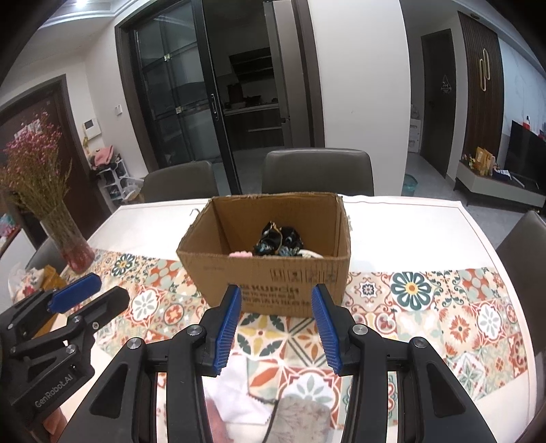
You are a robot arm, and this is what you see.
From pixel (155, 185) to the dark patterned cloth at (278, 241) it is 71.0 centimetres.
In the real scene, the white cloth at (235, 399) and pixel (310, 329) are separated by 16.3 centimetres, point to point.
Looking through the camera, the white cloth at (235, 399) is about 22.6 centimetres away.
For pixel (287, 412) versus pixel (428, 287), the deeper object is pixel (428, 287).
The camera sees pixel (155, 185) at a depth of 77.1 centimetres.
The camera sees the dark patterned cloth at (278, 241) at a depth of 33.6 centimetres.
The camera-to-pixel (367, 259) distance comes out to 40.8 centimetres.
